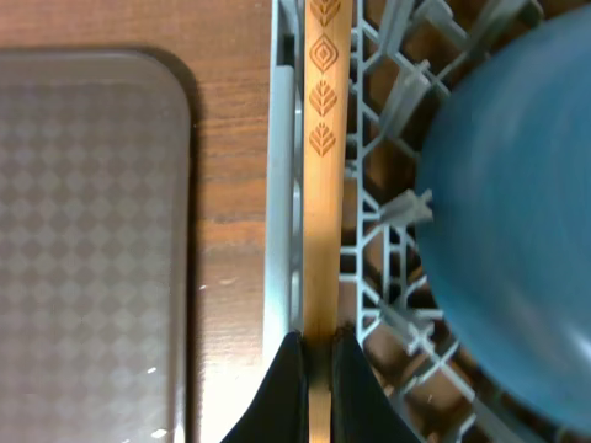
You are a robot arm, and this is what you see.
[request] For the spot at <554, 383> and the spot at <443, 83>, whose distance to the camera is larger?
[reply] the spot at <443, 83>
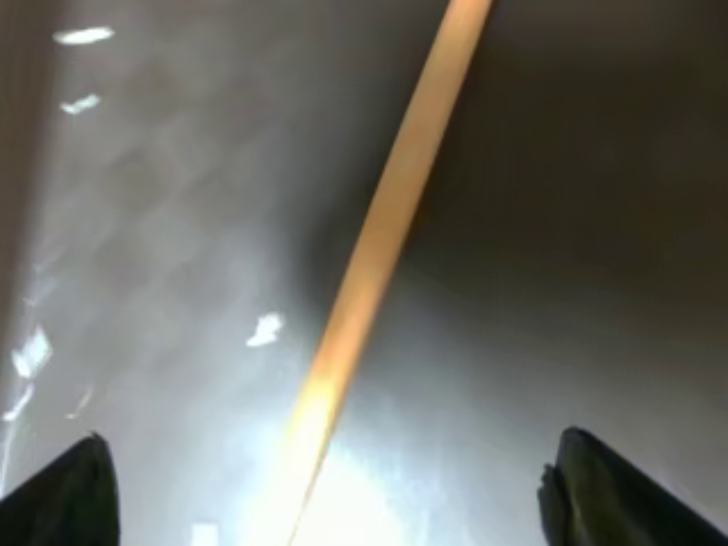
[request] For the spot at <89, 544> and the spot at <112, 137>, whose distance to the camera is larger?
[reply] the spot at <112, 137>
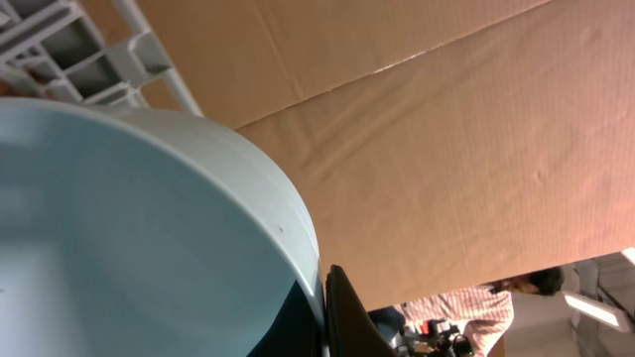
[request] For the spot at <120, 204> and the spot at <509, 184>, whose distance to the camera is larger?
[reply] the spot at <509, 184>
